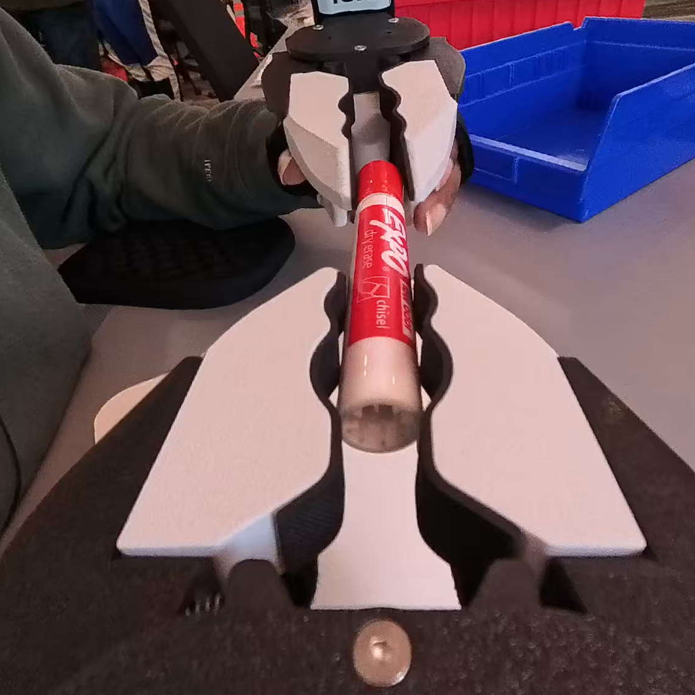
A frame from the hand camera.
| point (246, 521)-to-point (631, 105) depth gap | 25cm |
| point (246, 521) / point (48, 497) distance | 3cm |
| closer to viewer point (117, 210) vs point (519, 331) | point (519, 331) |
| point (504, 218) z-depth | 41cm |
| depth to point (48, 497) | 7cm |
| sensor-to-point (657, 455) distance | 7cm |
